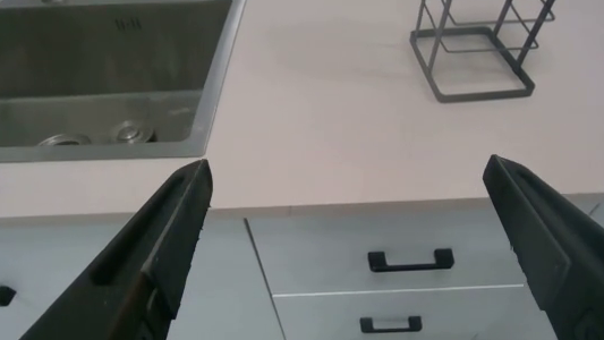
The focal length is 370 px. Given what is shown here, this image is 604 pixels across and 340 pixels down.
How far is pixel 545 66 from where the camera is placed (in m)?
0.50

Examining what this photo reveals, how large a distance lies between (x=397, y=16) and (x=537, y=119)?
29.9 centimetres

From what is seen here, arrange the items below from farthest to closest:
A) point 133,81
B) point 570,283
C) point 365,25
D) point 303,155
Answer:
1. point 133,81
2. point 365,25
3. point 303,155
4. point 570,283

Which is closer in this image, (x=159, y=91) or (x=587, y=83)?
(x=587, y=83)

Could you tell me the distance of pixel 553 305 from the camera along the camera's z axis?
0.09 meters

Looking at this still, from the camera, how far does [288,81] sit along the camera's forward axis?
49.3cm

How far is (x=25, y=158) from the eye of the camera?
41.3 centimetres

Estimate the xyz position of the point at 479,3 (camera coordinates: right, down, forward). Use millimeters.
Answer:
(316, -295, 654)

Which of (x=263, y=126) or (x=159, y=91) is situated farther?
(x=159, y=91)

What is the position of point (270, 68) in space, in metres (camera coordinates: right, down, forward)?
(-0.043, -0.137, 0.516)

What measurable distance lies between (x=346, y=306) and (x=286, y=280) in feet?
0.46

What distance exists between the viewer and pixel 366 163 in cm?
38.2

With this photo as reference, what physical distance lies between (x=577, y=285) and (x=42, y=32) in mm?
885

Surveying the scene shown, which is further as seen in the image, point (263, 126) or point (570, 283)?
point (263, 126)

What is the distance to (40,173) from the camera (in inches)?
15.56

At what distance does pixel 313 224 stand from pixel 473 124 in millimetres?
217

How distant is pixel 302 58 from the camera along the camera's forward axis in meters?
0.53

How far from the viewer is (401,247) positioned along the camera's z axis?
0.44 m

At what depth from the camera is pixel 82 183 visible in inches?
15.05

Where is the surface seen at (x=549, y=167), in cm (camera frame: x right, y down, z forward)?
(25.7, -0.3, 37.1)

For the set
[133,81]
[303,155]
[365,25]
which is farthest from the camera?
[133,81]

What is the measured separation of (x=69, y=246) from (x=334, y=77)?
37.3 centimetres

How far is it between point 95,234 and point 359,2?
1.804ft
